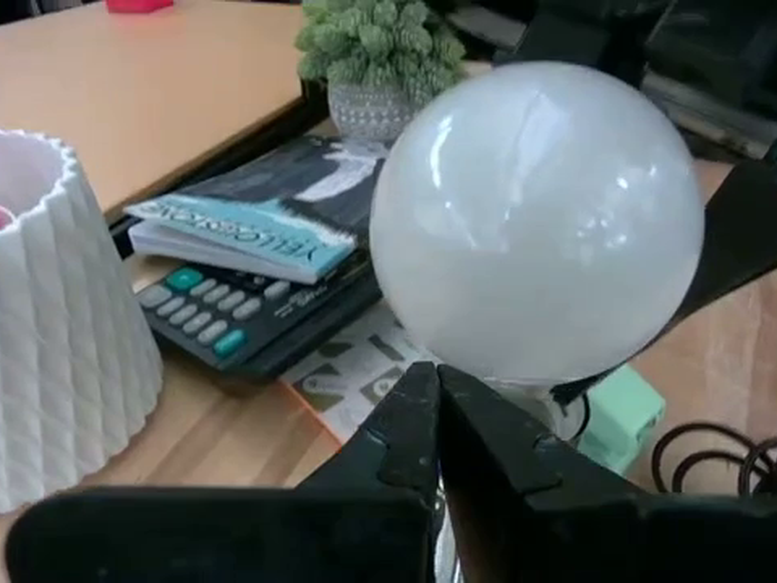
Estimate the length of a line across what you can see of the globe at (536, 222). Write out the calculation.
Physical size ~ 6.6 cm
Edge pixels: (536, 62), (536, 382)
Apparent size = 382 - 62 = 320 px
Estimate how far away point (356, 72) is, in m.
0.417
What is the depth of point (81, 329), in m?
0.199
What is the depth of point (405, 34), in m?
0.399
